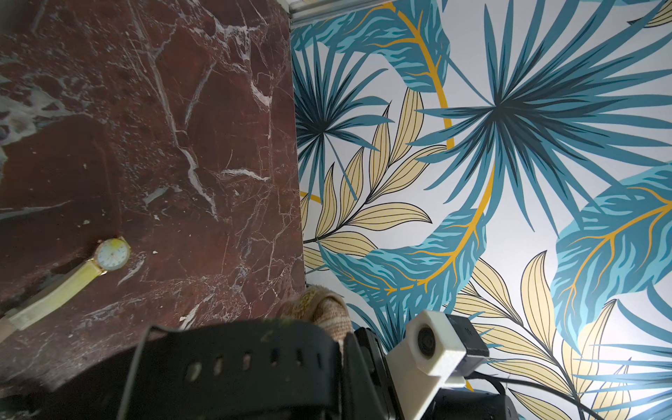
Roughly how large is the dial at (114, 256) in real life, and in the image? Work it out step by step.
True size: about 3.0 cm
Opposite edges: (102, 242), (122, 265)
Size in the image = sqrt((122 - 102)^2 + (265 - 242)^2) = 30 px
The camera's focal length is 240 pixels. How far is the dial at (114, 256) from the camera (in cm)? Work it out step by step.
Depth = focal length * true size / size in the image = 240 * 3.0 / 30 = 24.0 cm
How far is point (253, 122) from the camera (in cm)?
45.1
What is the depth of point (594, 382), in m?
0.53
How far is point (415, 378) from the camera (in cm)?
18.1
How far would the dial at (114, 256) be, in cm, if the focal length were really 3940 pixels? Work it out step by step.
Depth = focal length * true size / size in the image = 3940 * 3.0 / 30 = 394.0 cm
